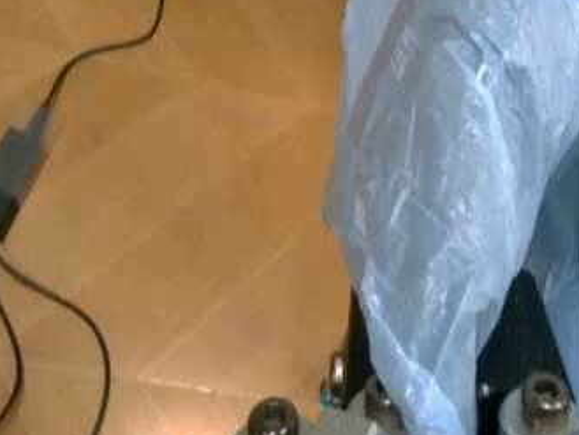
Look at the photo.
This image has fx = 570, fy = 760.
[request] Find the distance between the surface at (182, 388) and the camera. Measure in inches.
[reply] The surface at (182, 388) sits about 33.5 in away.
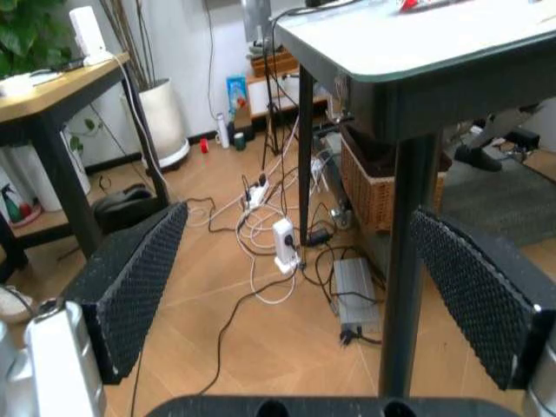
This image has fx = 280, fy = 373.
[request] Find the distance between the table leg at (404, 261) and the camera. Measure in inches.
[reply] The table leg at (404, 261) sits about 13.9 in away.
